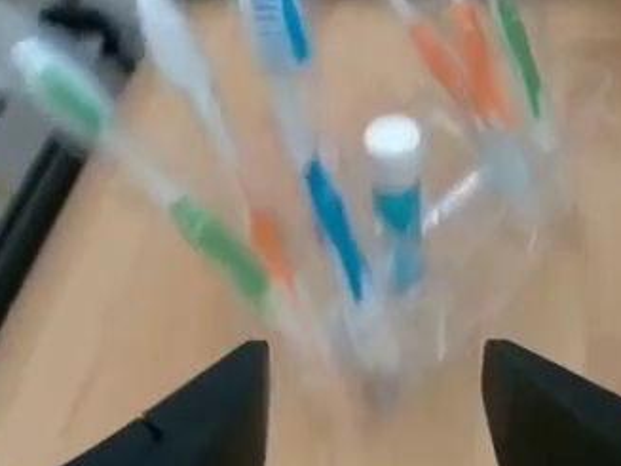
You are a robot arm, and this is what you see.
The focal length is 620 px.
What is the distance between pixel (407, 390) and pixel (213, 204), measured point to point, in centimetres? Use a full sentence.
The distance from pixel (407, 390) to pixel (213, 204) is 15.8 centimetres.

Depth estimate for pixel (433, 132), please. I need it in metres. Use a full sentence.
The z-distance from the camera to pixel (433, 132) is 0.365 metres.

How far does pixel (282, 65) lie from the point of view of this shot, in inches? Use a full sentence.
Pixel (282, 65) lies at roughly 7.0 inches from the camera.

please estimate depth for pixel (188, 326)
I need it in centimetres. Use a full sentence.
Pixel (188, 326) has a depth from the camera of 31.1 centimetres.

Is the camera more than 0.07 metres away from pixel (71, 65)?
Yep

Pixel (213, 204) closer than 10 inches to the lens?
Nope

